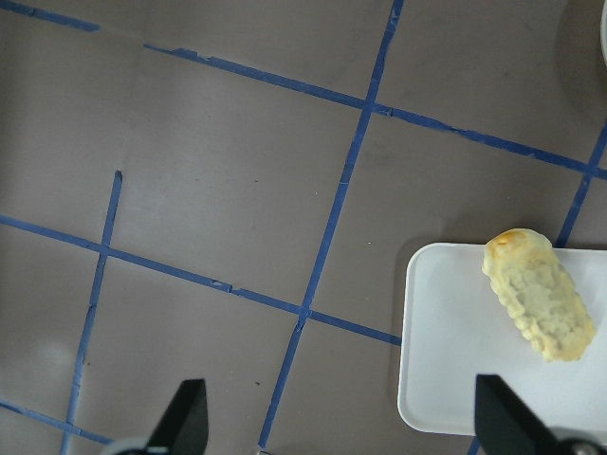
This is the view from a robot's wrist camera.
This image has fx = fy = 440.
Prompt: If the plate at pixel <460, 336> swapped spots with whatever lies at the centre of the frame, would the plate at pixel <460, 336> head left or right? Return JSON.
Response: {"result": "left"}

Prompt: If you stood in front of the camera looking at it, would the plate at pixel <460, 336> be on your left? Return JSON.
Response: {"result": "yes"}

